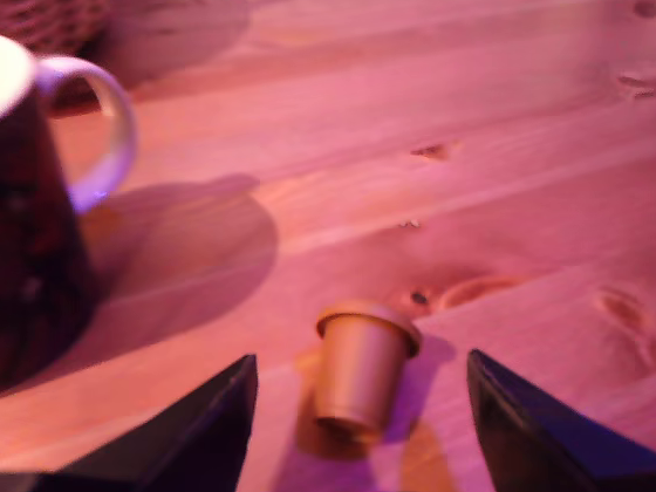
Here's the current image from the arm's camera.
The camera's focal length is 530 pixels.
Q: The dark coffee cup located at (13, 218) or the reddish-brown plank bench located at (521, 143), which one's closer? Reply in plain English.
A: Checking the reddish-brown plank bench located at (521, 143) against the dark coffee cup located at (13, 218), the one with less depth is the dark coffee cup.
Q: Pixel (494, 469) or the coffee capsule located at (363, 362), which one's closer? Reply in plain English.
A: Checking the coffee capsule located at (363, 362) against pixel (494, 469), the one with less depth is pixel (494, 469).
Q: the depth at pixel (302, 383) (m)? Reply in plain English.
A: The camera is separated from pixel (302, 383) by 0.154 m.
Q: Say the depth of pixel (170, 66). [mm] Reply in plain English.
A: Looking through the camera, pixel (170, 66) is about 307 mm away.
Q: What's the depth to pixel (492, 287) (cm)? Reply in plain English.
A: The range from the camera to pixel (492, 287) is 18.2 cm.
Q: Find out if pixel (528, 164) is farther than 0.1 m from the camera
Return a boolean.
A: true
